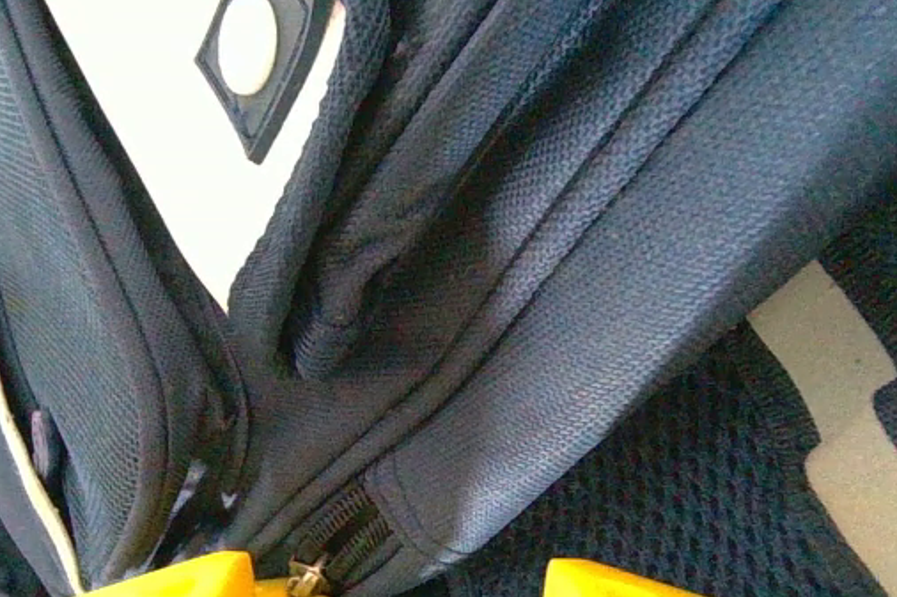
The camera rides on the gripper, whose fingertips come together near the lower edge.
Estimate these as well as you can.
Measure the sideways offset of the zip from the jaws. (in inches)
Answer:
left by 0.6 in
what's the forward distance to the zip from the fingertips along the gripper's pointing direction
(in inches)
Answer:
approx. 0.8 in
